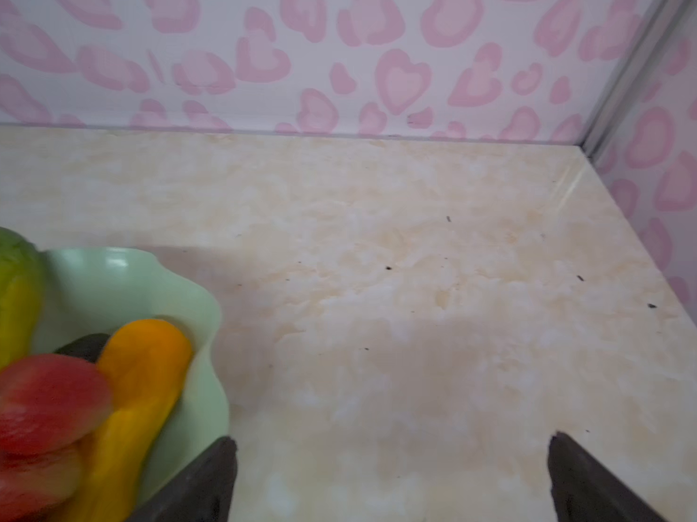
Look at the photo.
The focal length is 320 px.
do i go right to grab the bowl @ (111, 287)? no
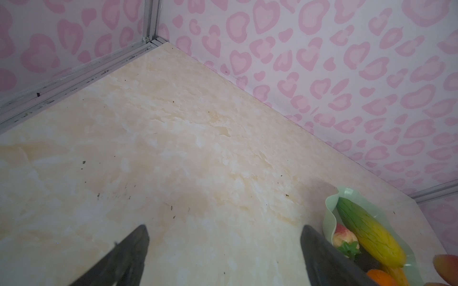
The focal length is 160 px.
do i go right to grab the fruit bowl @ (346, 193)? yes
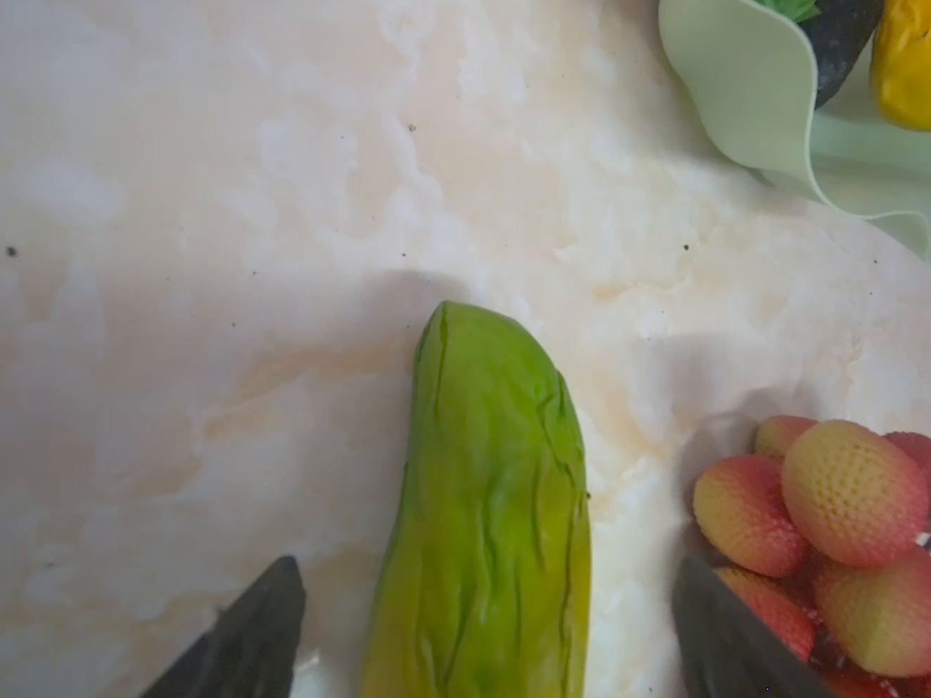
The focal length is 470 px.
do i go right to grab the fruit bowl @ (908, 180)? yes
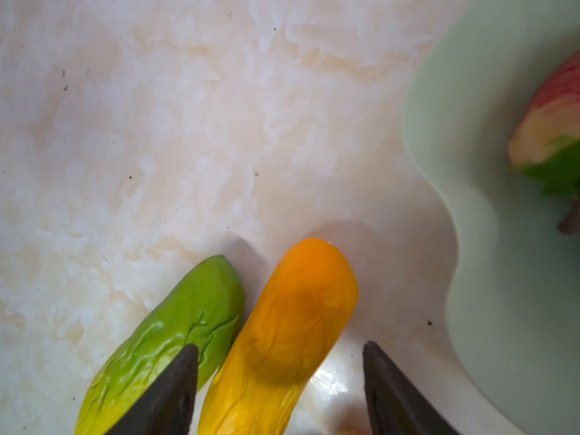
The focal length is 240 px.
do i go right to grab the fruit bowl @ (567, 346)? yes
